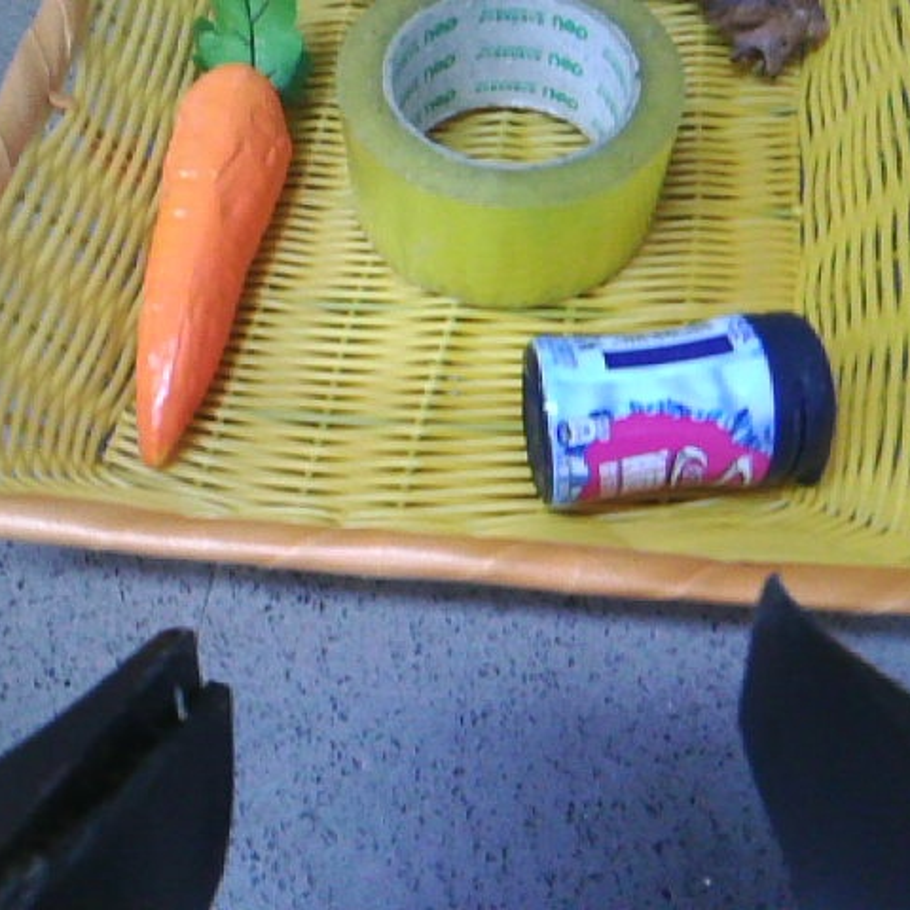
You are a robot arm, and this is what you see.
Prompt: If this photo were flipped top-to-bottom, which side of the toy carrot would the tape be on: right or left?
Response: right

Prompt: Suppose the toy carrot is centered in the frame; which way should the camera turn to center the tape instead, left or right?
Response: right

